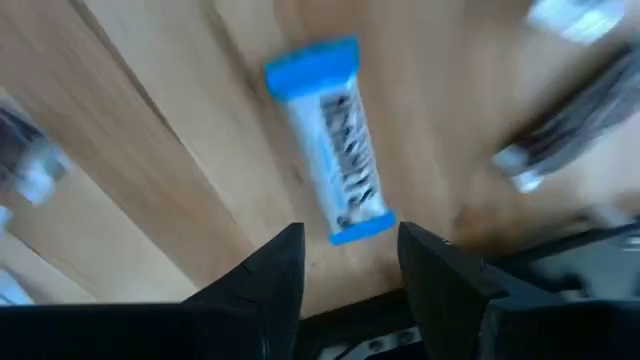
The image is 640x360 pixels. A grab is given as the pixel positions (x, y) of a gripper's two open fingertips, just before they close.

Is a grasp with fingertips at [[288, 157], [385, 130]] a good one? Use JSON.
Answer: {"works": true}

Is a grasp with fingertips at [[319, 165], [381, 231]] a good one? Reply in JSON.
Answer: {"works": false, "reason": "finger_hits_object"}

